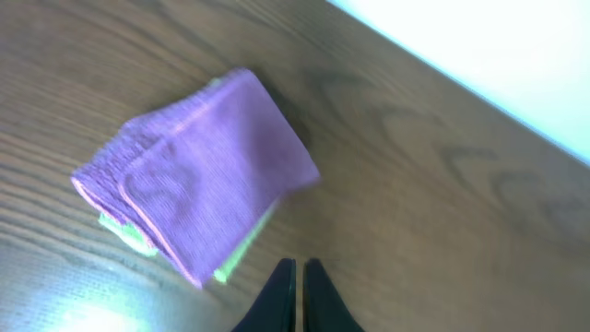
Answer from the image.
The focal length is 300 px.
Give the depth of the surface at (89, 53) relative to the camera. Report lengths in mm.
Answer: ~269 mm.
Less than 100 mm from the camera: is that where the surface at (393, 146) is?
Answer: No.
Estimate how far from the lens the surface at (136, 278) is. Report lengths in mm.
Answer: ~265 mm.
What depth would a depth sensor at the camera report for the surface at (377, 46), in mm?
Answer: ~368 mm.
